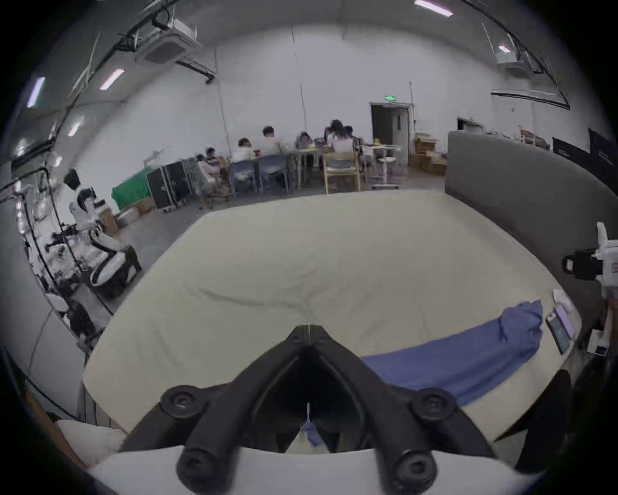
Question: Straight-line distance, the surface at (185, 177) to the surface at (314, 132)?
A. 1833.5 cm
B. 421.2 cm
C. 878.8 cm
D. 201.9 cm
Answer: B.

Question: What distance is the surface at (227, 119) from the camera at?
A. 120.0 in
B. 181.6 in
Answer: B.

